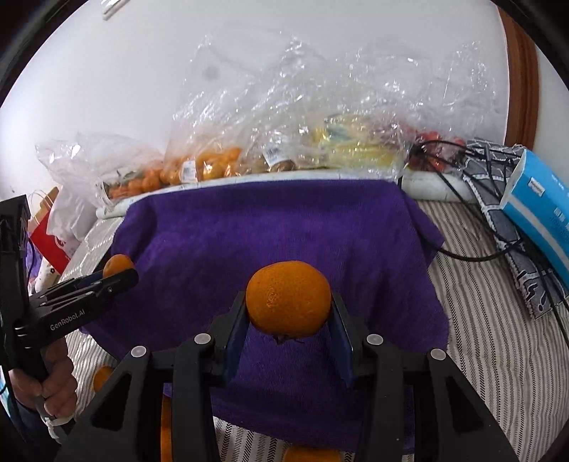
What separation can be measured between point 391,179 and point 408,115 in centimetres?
11.1

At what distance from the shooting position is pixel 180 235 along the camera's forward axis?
0.245 m

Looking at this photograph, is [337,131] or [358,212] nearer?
[358,212]

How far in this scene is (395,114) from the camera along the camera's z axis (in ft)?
0.694

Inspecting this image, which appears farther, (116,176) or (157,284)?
(116,176)

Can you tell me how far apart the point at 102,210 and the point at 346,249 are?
1.603ft

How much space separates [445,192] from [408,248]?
0.124 meters

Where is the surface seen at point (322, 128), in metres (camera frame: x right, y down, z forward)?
(0.041, -0.140, 0.241)

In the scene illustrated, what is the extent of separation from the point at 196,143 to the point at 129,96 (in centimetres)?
24.5

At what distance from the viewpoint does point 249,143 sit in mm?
298

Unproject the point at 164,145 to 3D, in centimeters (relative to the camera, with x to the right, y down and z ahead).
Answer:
(-27.1, -21.0, 39.0)

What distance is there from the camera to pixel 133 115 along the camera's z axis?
338 millimetres

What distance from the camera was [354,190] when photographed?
198 mm

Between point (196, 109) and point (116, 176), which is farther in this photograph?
point (116, 176)

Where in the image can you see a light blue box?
[540,209]

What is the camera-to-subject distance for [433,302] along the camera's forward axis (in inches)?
3.94

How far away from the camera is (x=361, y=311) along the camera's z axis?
13.9cm

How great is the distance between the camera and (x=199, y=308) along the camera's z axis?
170 millimetres
